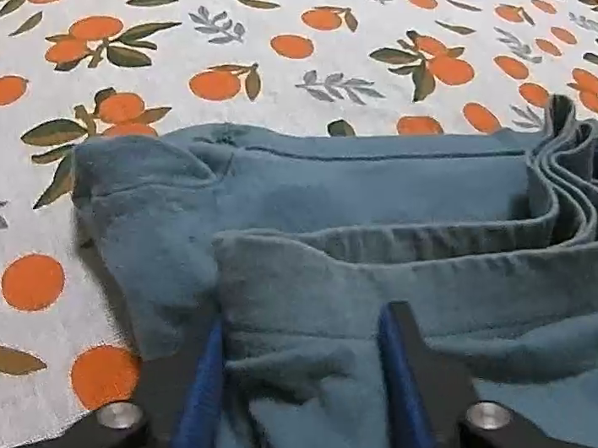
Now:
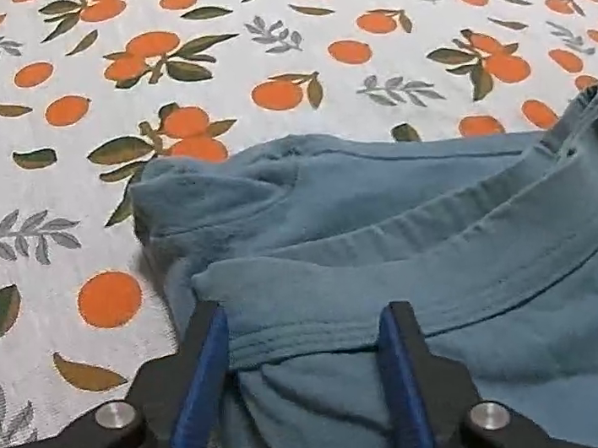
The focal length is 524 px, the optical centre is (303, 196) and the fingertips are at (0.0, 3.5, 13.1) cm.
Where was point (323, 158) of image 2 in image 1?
[255, 153]
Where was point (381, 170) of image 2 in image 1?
[318, 165]
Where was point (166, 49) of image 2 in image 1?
[109, 34]
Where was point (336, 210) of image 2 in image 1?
[272, 201]
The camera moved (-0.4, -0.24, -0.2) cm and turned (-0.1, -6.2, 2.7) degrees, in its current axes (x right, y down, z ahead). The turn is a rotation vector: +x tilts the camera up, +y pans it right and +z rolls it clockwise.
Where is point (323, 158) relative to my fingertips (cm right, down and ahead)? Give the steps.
In image 1: (255, 153)
Lens distortion: small
With the camera's turn undone = (255, 153) rotated by (0.1, 6.2, -2.7) degrees = (310, 153)
Shift in x = 310 - 323 = -13 px
Pixels from centre = 310 - 303 = 7 px
Depth = (focal length * move right - pixels from centre * move ahead) / shift = (524 * (-0.4) - 7 * (-0.2)) / (-13) = (-209.6 - (-1.4)) / (-13) = -208.2 / (-13) = 16.0 cm
Right of the camera = (x - centre x) * depth / focal length = (323 - 303) * 16.0 / 524 = 0.6 cm
Down from the camera = (y - centre y) * depth / focal length = (158 - 196) * 16.0 / 524 = -1.2 cm
From the fingertips = (right, down, depth) - fingertips = (0.6, -1.2, 16.0) - (0.0, 3.5, 13.1) = (0.6, -4.7, 2.9) cm
Would closing now pinch that exact spot? no
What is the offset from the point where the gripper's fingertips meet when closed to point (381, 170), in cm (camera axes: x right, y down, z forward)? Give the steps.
In image 1: (318, 165)
Lens distortion: small
With the camera's turn undone = (318, 165) rotated by (0.1, 6.2, -2.7) degrees = (374, 162)
Shift in y = 162 - 170 = -8 px, too small to triangulate
Depth ≈ 15.8 cm
Right of the camera = (x - centre x) * depth / focal length = (381 - 303) * 15.8 / 524 = 2.4 cm
Down from the camera = (y - centre y) * depth / focal length = (170 - 196) * 15.8 / 524 = -0.8 cm
From the fingertips = (right, down, depth) - fingertips = (2.4, -0.8, 15.8) - (0.0, 3.5, 13.1) = (2.4, -4.3, 2.7) cm
Would closing now pinch that exact spot? no
